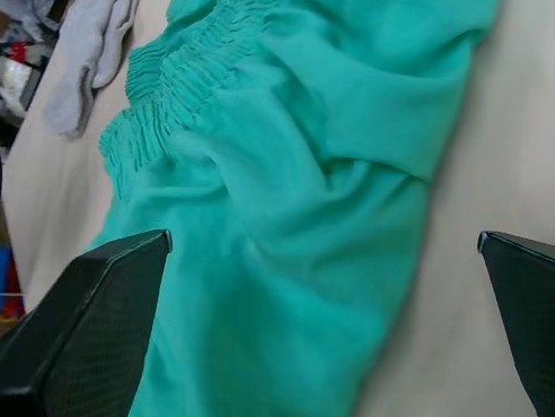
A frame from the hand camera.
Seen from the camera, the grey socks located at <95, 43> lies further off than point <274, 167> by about 0.33 metres.
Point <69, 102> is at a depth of 0.46 metres.
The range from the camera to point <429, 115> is 0.11 metres.
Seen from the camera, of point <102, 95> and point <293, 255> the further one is point <102, 95>.
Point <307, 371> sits 0.11 metres from the camera.
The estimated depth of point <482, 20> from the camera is 0.11 metres.
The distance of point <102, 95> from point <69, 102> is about 0.06 metres.
